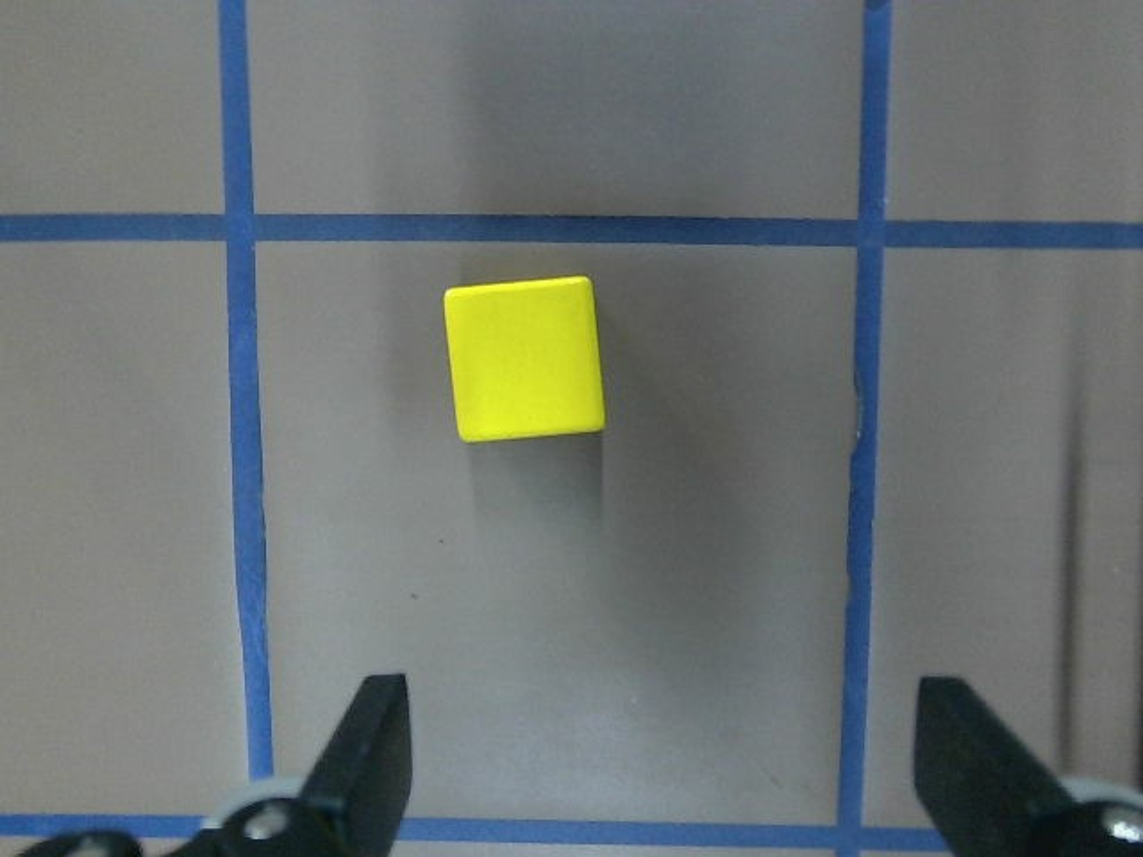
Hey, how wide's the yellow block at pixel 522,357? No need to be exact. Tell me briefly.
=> 2 inches or so.
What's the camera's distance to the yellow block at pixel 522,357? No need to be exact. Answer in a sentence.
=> It's 10 inches away.
